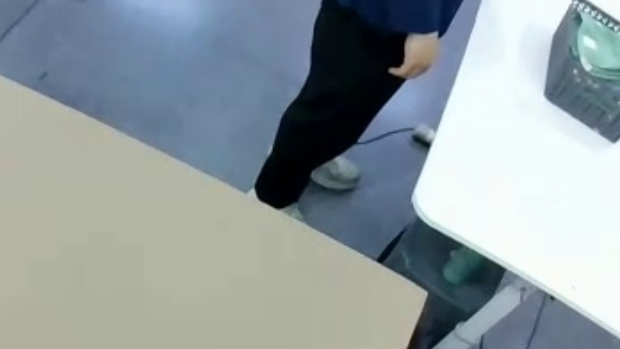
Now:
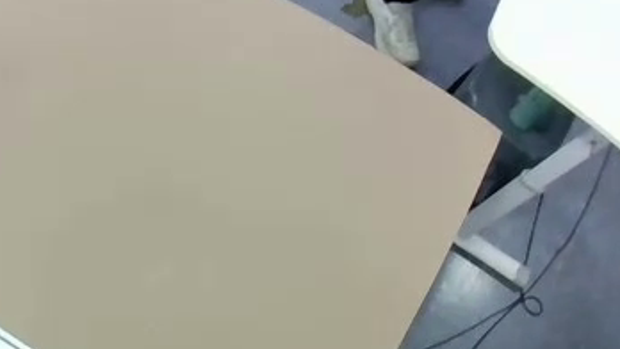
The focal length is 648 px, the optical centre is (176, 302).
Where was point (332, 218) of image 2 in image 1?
out of view
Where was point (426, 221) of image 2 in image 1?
out of view
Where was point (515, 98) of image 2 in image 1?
[447, 256]
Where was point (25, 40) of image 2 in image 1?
out of view
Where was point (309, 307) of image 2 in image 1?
out of view
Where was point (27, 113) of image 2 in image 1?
out of view
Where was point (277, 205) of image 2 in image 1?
out of view
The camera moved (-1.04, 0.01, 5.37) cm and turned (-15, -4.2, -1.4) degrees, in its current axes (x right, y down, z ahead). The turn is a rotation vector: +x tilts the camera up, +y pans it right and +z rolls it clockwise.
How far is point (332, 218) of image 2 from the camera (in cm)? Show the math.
Match in image 1: out of view, so can't triangulate
Estimated depth ≈ 79.5 cm
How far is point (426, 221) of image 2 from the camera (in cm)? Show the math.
Match in image 1: out of view, so can't triangulate
Estimated depth ≈ 79.6 cm
